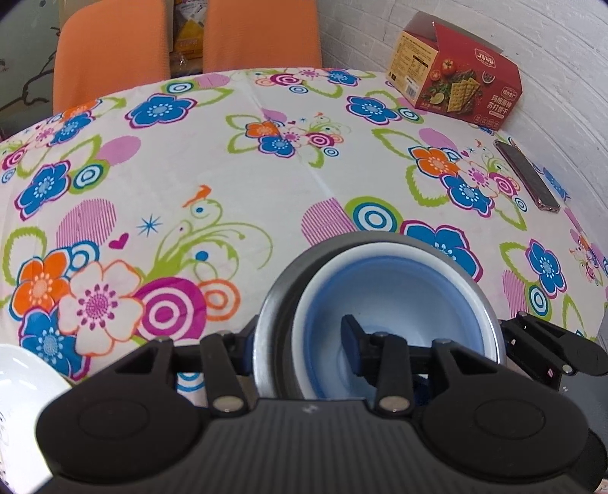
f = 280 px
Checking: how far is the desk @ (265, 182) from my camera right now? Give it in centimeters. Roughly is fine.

The desk @ (265, 182) sits about 24 centimeters away.

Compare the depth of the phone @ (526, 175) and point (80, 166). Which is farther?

The phone @ (526, 175) sits farther back.

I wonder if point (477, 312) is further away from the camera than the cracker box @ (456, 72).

no

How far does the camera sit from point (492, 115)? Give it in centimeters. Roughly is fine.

That's 42 centimeters.

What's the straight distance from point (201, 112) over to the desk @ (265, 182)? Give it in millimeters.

It comes to 146 millimeters.

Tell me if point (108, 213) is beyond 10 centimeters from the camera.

yes

